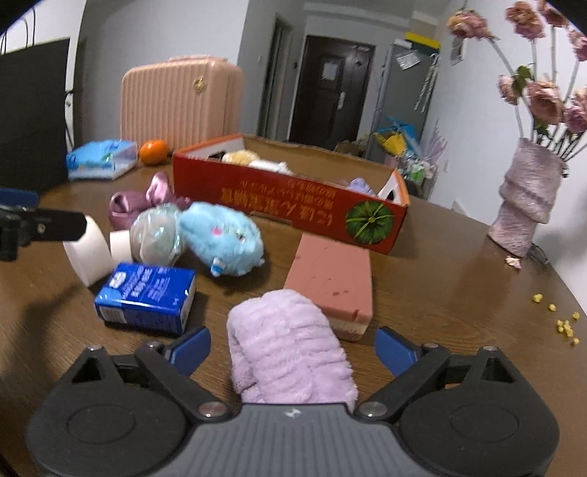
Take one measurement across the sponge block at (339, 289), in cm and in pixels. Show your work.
Actual size ≈ 6.9 cm
Edge pixels: (288, 275), (372, 299)
Apparent size = √((372 − 288)² + (299 − 275)²) = 87 px
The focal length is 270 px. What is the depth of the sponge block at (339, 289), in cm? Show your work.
Depth = focal length × actual size ÷ apparent size = 270 × 6.9 ÷ 87 = 21.4 cm
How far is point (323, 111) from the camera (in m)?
4.147
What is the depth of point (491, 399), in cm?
5.0
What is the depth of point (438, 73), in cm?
196.3
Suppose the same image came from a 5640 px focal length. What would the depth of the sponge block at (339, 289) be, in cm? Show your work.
Depth = focal length × actual size ÷ apparent size = 5640 × 6.9 ÷ 87 = 447.3 cm
